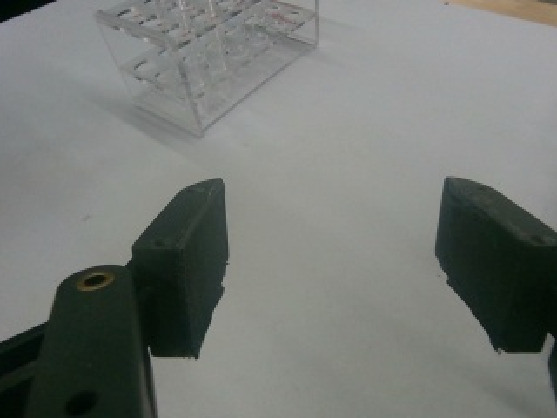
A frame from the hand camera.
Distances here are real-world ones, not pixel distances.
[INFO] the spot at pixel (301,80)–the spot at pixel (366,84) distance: 5.4 cm
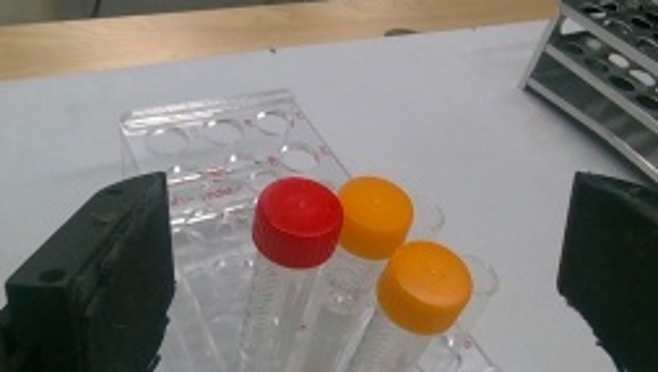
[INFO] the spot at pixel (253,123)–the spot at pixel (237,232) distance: 6.1 cm
